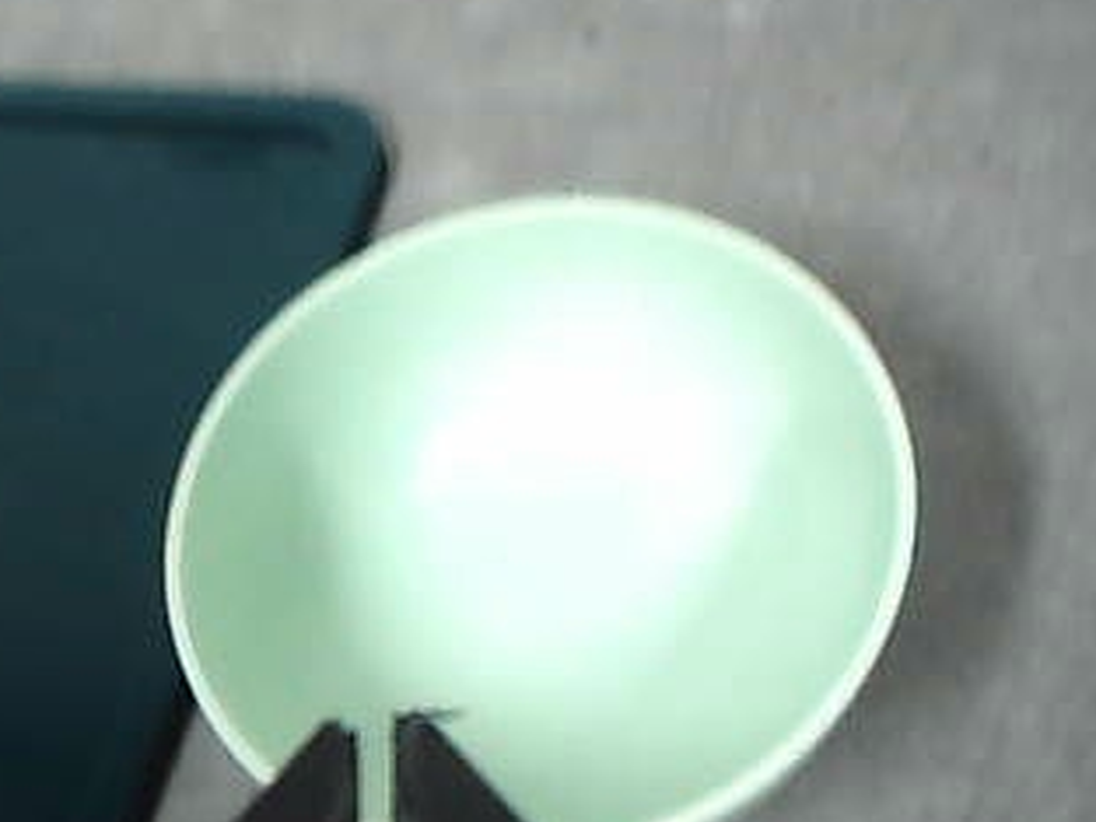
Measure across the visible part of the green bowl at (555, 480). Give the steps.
Real size: about 13.5 cm
Edge pixels: (174, 496), (910, 559)
Size in the image = sqrt((910 - 174)^2 + (559 - 496)^2) = 739 px
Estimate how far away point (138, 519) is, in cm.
37.1
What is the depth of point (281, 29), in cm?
45.1
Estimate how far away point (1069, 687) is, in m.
0.296
